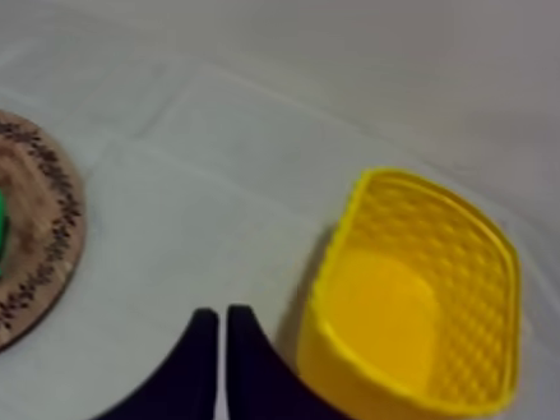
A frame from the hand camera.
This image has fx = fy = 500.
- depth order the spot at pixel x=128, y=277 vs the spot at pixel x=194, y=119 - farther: The spot at pixel x=194, y=119.
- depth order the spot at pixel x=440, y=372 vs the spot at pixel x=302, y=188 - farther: The spot at pixel x=302, y=188.
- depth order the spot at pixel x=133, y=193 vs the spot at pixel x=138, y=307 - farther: The spot at pixel x=133, y=193.
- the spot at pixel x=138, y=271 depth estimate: 424 millimeters.
